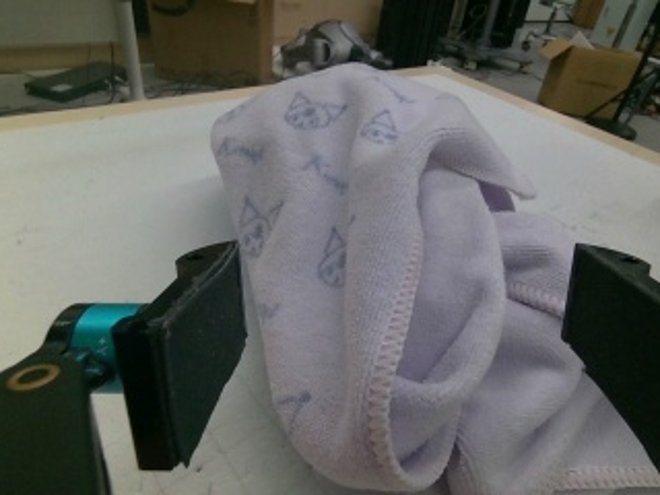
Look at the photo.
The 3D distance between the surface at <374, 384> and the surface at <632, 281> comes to 0.061 meters.
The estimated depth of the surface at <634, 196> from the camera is 0.340 meters.
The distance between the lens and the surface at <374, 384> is 0.109 meters.
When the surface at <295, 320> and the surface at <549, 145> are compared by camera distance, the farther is the surface at <549, 145>.
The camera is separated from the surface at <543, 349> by 0.147 meters.
